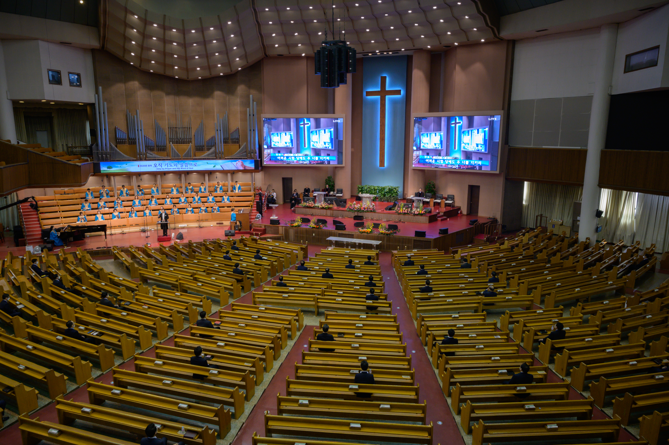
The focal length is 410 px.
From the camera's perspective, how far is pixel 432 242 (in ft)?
55.8

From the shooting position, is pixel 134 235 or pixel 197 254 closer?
pixel 197 254

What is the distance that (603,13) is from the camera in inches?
586

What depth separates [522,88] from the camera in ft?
64.4

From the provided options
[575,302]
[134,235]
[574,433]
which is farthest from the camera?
[134,235]

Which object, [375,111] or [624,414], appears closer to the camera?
[624,414]

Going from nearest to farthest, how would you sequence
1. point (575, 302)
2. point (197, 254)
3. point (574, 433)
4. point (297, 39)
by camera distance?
point (574, 433) < point (575, 302) < point (197, 254) < point (297, 39)

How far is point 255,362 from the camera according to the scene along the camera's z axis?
7.42 metres

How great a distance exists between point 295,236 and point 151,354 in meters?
10.8

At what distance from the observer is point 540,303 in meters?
11.5

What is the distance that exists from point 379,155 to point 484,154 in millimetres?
7175

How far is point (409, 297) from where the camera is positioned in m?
11.1

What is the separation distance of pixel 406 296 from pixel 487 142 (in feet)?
38.1

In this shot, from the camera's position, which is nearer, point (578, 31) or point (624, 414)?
point (624, 414)

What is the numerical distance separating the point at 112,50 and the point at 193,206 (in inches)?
347

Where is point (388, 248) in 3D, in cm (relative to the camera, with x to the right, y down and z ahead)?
(231, 109, 1761)

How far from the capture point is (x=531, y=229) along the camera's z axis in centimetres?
2039

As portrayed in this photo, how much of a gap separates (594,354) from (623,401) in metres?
1.61

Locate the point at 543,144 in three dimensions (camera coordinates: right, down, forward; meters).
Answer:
(9.54, -3.54, 18.84)

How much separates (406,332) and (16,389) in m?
7.49

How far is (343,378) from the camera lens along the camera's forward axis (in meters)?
6.95

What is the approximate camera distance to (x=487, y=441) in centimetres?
571

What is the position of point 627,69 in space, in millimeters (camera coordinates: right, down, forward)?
(10548, -5490, 14875)
